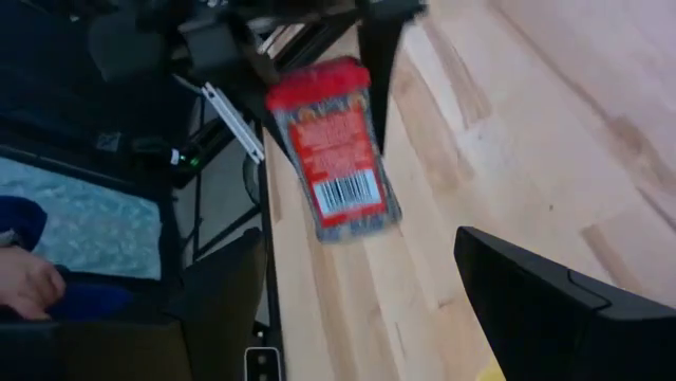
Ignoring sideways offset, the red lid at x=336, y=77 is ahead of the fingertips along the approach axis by 0.055 m.
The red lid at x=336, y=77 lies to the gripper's left.
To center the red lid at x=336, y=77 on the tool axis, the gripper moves 0.011 m to the left and 0.048 m up.
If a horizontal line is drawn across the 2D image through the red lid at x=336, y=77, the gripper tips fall below it.
